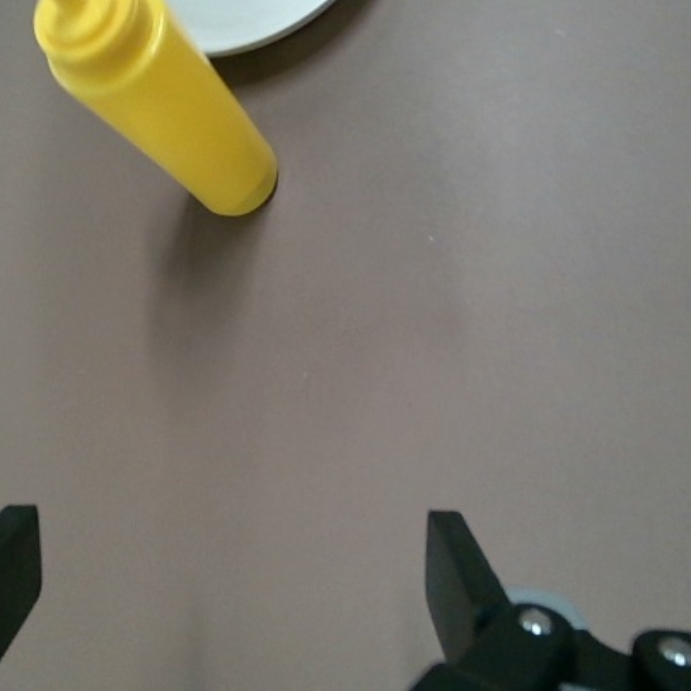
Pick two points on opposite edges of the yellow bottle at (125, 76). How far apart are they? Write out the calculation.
True size: about 4.2 cm
Edge pixels: (87, 104), (184, 34)
Size in the image = sqrt((184 - 87)^2 + (104 - 34)^2) = 120 px
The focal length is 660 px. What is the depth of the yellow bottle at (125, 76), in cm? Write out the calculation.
Depth = focal length * true size / size in the image = 660 * 4.2 / 120 = 23.1 cm
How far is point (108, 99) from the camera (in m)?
0.229
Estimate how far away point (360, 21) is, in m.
0.353
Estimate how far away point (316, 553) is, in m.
0.292
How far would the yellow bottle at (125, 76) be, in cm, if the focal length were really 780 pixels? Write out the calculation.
Depth = focal length * true size / size in the image = 780 * 4.2 / 120 = 27.3 cm
